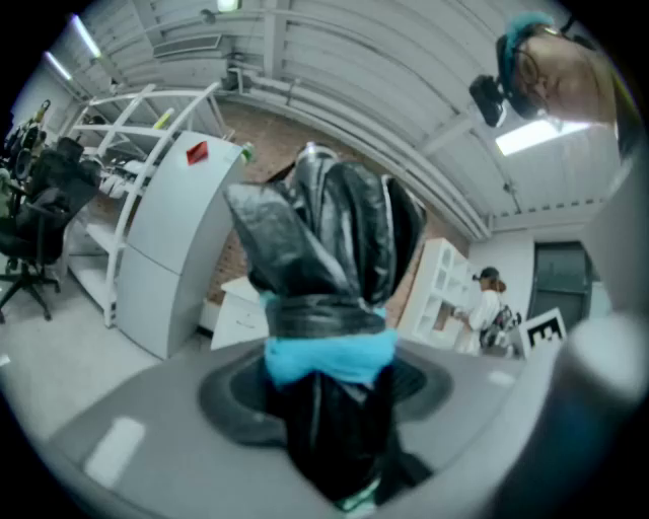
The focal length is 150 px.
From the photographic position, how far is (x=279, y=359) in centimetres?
7.4

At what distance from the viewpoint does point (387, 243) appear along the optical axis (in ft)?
0.275

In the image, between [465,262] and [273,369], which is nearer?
[273,369]

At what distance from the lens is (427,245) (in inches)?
67.62

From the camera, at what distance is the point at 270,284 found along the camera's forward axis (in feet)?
0.283

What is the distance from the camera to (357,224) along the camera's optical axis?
0.087 m

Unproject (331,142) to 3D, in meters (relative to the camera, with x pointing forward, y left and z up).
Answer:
(1.488, -0.065, 1.336)

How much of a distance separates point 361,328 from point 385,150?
6.321ft

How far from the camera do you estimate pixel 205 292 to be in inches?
44.82

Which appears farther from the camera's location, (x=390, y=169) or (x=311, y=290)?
(x=390, y=169)

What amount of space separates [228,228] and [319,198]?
4.486ft

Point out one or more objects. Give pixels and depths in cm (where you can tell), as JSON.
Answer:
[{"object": "folded black umbrella", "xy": [326, 244], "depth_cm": 8.6}, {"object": "teal band", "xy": [330, 355]}]

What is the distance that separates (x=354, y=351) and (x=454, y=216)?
2.686 metres

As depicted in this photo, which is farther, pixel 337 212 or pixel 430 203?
pixel 430 203

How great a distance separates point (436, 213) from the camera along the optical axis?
6.172ft

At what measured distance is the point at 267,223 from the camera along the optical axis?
0.264 feet

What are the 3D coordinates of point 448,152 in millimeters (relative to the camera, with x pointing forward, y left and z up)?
(1206, -1363, 1187)

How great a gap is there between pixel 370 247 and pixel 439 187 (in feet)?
7.381
